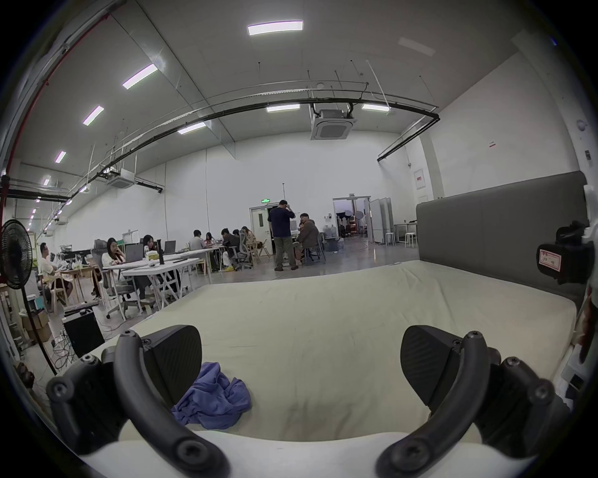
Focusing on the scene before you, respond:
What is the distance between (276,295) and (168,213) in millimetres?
8603

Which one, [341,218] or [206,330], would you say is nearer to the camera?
[206,330]

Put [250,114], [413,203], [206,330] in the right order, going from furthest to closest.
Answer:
[413,203] → [250,114] → [206,330]

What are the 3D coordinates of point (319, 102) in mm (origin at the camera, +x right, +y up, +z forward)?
(435, 3032, 3136)

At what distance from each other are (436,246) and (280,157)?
7.166 meters

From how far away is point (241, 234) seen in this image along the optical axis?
4.663m

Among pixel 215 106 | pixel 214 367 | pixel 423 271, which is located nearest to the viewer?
pixel 214 367

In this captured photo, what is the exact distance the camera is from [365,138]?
7113 mm

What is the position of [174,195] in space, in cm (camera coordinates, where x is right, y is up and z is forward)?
(-590.3, 209.1, 691.0)

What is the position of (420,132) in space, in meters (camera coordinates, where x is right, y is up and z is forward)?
(3.891, 3.447, 4.156)

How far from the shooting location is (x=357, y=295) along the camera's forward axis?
903mm

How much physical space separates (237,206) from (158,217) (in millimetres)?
4327

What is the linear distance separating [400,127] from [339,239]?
6305 mm

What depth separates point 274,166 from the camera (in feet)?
23.202

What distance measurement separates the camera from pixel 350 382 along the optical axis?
13.03 inches

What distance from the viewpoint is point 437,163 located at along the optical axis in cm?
591.5

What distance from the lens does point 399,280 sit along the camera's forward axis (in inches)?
39.41

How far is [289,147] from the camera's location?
23.129 ft

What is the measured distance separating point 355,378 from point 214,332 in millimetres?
572

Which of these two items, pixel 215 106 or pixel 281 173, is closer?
pixel 215 106

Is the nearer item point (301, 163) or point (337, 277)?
point (337, 277)

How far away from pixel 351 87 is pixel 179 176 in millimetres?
8060

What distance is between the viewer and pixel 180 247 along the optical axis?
7030mm
